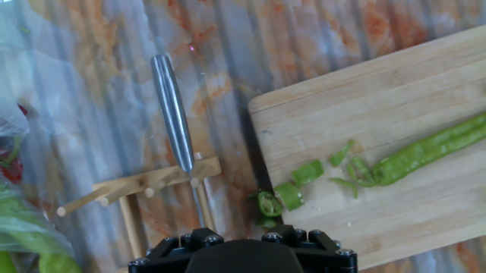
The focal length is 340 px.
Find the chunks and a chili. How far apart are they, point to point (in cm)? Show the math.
Chunks: pixel (288, 192), depth ≈ 39.5 cm
Chili: pixel (425, 152), depth ≈ 37.6 cm
Difference in the image plane ≈ 15.4 cm
Depth difference = 39.5 - 37.6 = 1.9 cm
Straight-line distance = sqrt(difference in the image plane^2 + depth difference^2) = sqrt(15.4^2 + 1.9^2) = 15.5 cm
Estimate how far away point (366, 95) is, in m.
0.400
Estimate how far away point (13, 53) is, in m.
0.435
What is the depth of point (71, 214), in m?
0.444
